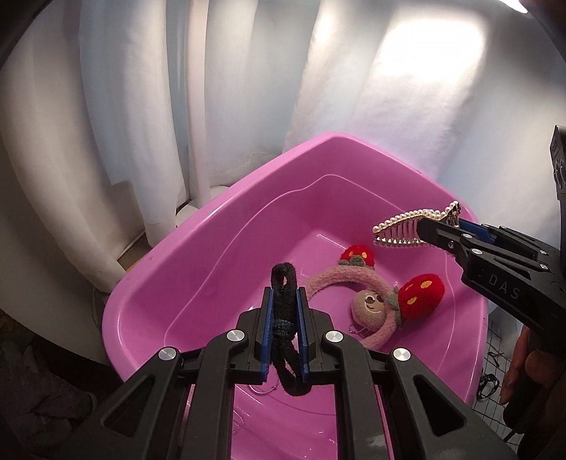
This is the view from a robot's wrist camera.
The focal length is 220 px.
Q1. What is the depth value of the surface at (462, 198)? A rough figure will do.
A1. Its depth is about 27 centimetres.

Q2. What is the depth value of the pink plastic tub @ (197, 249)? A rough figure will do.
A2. Its depth is about 16 centimetres.

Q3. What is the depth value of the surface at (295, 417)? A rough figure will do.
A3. Its depth is about 21 centimetres.

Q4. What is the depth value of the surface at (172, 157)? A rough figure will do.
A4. Its depth is about 27 centimetres.

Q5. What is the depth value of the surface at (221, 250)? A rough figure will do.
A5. Its depth is about 19 centimetres.

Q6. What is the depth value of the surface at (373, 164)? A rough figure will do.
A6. Its depth is about 29 centimetres.

